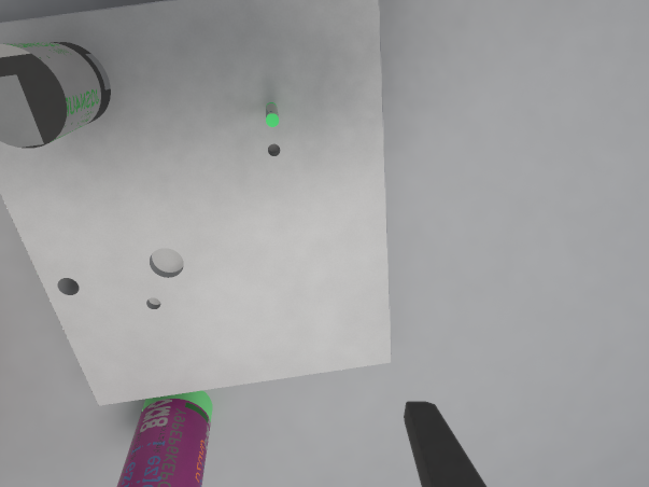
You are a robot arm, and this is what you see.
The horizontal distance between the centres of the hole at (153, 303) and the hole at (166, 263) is 27 millimetres.
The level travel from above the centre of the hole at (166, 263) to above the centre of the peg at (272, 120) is 98 millimetres.
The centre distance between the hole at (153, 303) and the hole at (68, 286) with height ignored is 45 millimetres.
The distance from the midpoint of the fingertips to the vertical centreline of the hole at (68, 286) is 103 millimetres.
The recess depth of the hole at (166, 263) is 6 millimetres.
